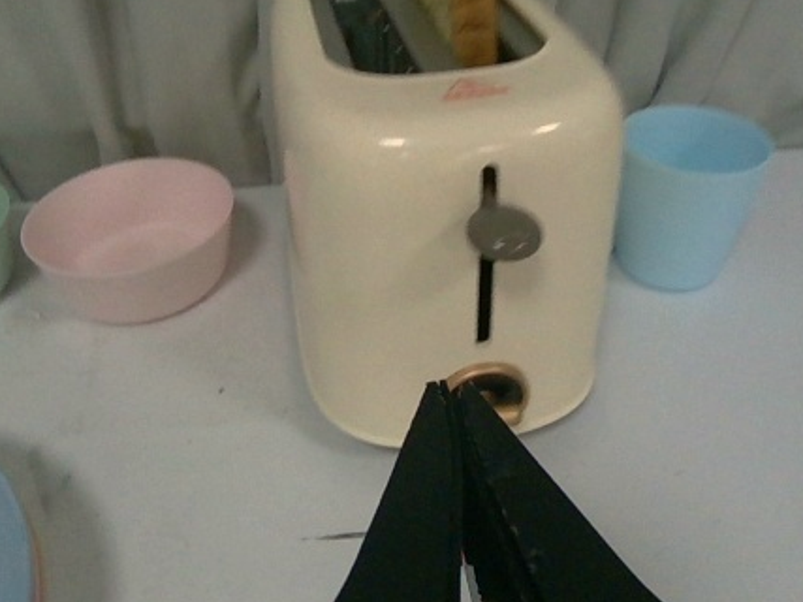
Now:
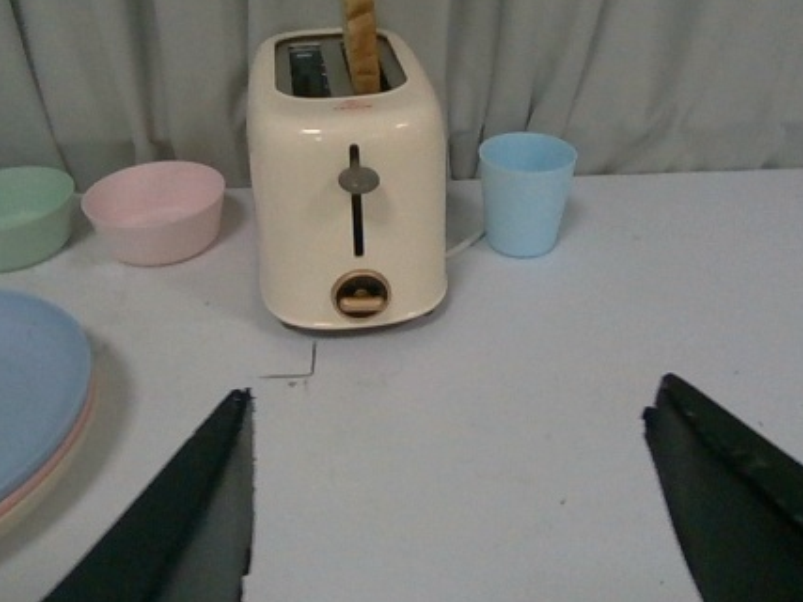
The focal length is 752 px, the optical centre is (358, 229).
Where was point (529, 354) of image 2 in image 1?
[742, 473]
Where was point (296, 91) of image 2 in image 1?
[356, 62]
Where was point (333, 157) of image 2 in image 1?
[445, 187]
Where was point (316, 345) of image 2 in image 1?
hidden
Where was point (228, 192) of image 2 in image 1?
[237, 201]
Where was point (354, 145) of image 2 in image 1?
[488, 168]
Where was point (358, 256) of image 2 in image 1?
[481, 343]
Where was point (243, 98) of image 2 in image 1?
[255, 65]
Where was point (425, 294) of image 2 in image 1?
[574, 384]
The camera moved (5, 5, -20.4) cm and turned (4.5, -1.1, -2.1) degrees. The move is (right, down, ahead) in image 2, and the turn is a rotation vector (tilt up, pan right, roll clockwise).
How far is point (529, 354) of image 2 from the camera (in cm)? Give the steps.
Match in image 1: (742, 473)
Lens distortion: small
Without the rotation = (742, 473) rotated by (-4.5, 1.1, 2.1) degrees = (762, 558)
Parallax in x = 762 - 529 = 233 px
Pixels from centre = 762 - 358 = 404 px
Depth = (focal length · move right - pixels from centre · move ahead) / parallax = (752 · 5 - 404 · (-20.4)) / 233 = (3760 - (-8241.6)) / 233 = 12001.6 / 233 = 51.5 cm
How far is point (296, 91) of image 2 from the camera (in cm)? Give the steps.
Match in image 1: (356, 62)
Lens distortion: small
Without the rotation = (356, 62) rotated by (-4.5, 1.1, 2.1) degrees = (375, 123)
Parallax in x = 375 - 296 = 79 px
Pixels from centre = 375 - 358 = 17 px
Depth = (focal length · move right - pixels from centre · move ahead) / parallax = (752 · 5 - 17 · (-20.4)) / 79 = (3760 - (-346.8)) / 79 = 4106.8 / 79 = 52.0 cm
